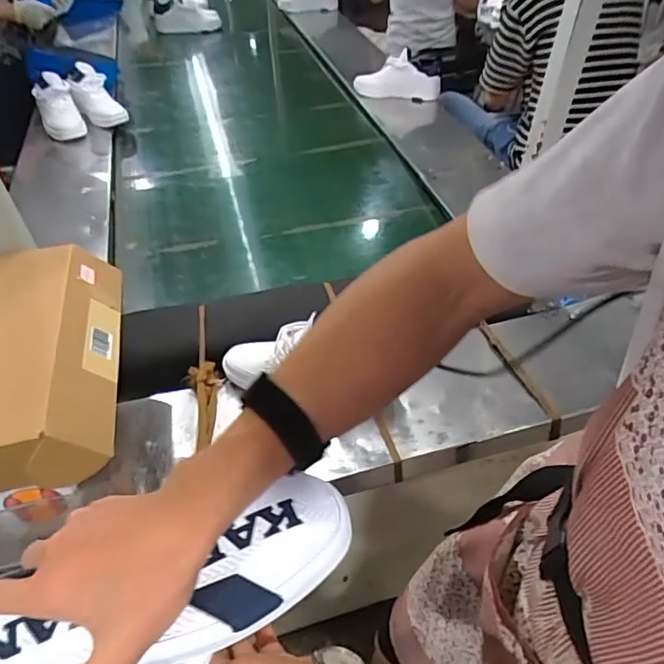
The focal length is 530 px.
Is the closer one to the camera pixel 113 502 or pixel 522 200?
pixel 522 200

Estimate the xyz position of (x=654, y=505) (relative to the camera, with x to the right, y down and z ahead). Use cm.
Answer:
(14.7, 7.9, 23.1)

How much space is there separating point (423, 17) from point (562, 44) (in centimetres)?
160.1

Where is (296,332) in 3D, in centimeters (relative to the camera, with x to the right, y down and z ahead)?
(-5.3, 0.3, 82.3)

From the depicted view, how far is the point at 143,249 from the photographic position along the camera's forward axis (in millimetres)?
1237

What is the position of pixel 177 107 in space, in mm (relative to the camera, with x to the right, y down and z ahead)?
(-523, -763, 1903)

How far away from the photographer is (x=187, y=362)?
34.92 inches

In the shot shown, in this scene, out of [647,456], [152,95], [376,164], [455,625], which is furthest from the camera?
[152,95]

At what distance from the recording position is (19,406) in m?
0.605

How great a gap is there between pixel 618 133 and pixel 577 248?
0.186ft

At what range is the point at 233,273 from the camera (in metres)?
1.175

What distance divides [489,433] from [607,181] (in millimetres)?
580

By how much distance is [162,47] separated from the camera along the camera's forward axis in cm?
249.8

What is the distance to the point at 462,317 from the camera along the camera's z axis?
0.344 m

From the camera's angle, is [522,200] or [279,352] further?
[279,352]

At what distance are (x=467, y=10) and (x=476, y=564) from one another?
7.994 feet

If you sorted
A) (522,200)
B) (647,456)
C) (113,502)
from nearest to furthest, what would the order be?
(647,456) → (522,200) → (113,502)

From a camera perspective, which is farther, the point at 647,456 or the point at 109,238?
the point at 109,238

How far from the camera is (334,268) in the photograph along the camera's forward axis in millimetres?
1221

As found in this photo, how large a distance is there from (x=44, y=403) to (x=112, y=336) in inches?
6.38

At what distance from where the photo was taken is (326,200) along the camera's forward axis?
1396 millimetres

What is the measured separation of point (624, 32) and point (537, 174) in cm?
149.9

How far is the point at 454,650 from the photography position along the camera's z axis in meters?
0.626
